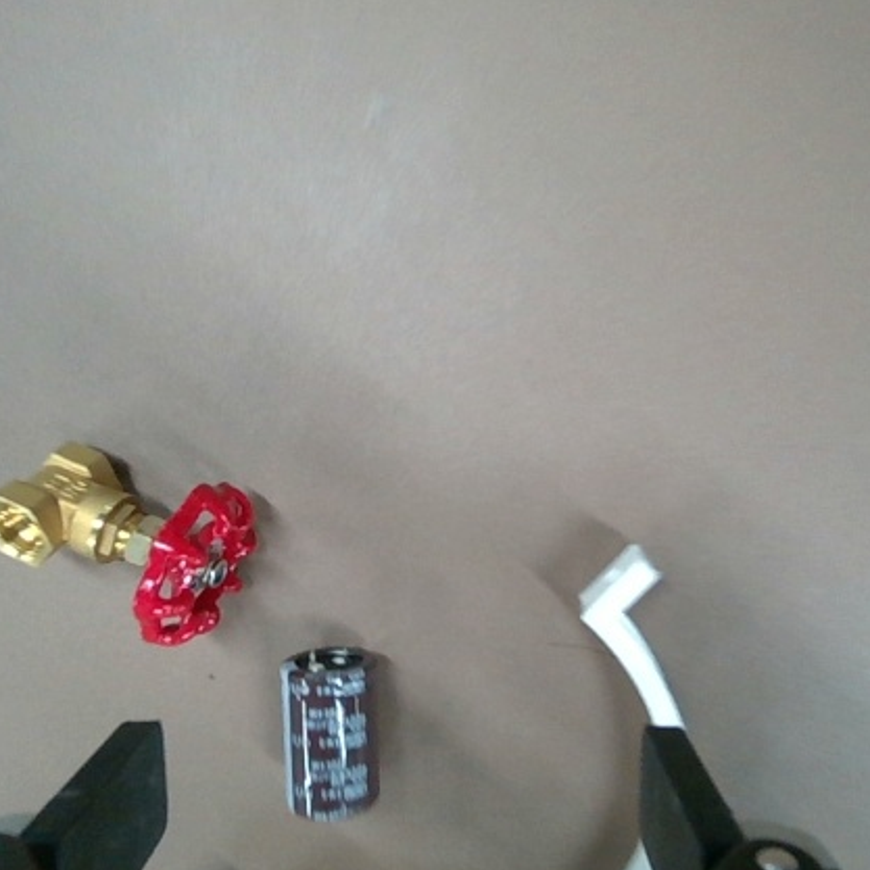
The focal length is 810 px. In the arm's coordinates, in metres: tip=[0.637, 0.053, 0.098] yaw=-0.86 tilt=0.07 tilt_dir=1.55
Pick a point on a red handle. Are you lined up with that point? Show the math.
Red handle: pixel (170, 599)
Going straight down, the gripper lands at: (440, 639)
Offset right in the picture ≈ -0.073 m
Offset up in the picture ≈ 0.023 m
Picture right, in the arm's axes = (cos(yaw), sin(yaw)) = (cos(-0.86), sin(-0.86)) = (0.652, -0.758)
Picture up, in the arm's axes = (-sin(yaw), cos(yaw)) = (0.758, 0.652)
Move = offset right × picture right + offset up × picture up = -0.073 × (0.652, -0.758) + 0.023 × (0.758, 0.652) = (-0.030, 0.070) m
Target = tip + move = (0.637, 0.053) + (-0.030, 0.070) = (0.607, 0.123) m
Distance to move = √((-0.030)² + 0.070²) = 0.076 m
Lined up (within 0.02 m)? 0.076 ≥ 0.02, so no
